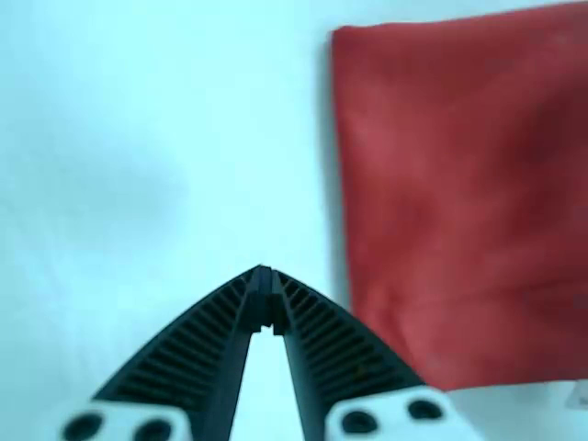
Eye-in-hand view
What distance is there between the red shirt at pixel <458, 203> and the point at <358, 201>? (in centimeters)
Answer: Roughly 4.4 centimeters in a straight line.
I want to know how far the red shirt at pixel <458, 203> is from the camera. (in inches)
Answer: About 7.2 inches from the camera.
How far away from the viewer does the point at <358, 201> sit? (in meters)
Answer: Maybe 0.183 meters.
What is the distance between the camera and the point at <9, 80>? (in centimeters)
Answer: Roughly 18.2 centimeters.
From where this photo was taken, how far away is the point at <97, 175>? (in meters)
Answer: Approximately 0.188 meters.
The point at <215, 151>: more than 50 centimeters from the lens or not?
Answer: no
